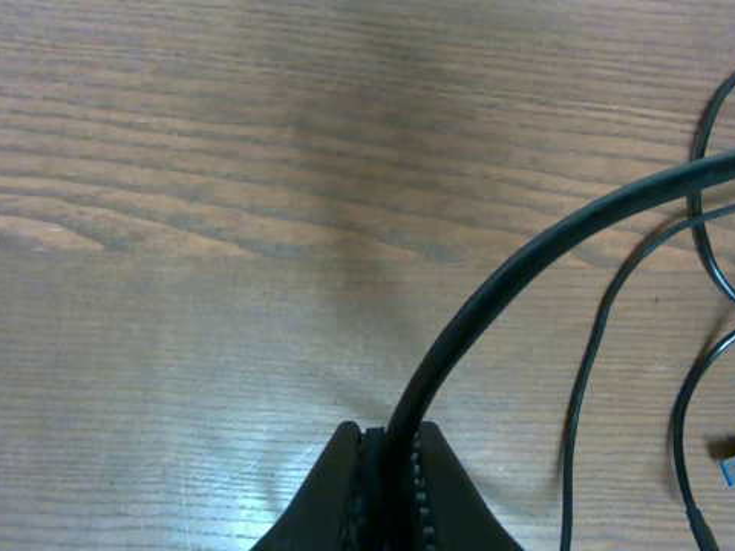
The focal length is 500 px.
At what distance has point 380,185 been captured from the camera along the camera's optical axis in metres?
0.26

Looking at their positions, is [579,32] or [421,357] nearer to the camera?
[421,357]

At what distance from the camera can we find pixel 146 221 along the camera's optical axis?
254 millimetres

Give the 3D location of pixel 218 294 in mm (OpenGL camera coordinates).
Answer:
(-74, -10, -251)

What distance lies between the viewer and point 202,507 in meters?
0.24

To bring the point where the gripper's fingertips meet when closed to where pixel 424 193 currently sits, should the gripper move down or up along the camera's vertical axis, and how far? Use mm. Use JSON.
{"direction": "up", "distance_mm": 77}

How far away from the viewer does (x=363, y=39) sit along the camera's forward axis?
27.1 centimetres

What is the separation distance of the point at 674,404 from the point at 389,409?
151 mm

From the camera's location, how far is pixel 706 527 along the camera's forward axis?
0.25 meters

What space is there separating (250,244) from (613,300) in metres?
0.19

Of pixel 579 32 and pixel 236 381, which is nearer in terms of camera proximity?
pixel 236 381

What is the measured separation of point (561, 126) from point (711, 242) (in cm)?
10.6

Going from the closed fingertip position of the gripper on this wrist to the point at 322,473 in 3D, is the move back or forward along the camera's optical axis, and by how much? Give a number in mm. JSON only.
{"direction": "back", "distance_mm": 23}

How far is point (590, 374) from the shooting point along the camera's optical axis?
0.834 feet

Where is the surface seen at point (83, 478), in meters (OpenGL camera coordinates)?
(-0.134, -0.096, -0.239)

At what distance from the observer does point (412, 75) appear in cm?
27.0

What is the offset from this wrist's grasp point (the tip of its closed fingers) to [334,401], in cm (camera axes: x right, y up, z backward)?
(-1.9, -2.9, -15.2)

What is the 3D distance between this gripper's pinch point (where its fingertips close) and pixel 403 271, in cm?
16.6

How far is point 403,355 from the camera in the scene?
0.825ft

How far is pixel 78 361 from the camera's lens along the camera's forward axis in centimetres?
24.5

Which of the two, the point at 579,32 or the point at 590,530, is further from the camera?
the point at 579,32

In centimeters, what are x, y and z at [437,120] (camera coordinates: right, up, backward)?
(3.8, 8.4, -26.7)

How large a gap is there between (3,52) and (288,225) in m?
0.17

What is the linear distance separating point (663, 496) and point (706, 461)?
30 millimetres

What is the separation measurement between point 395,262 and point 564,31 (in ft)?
0.54
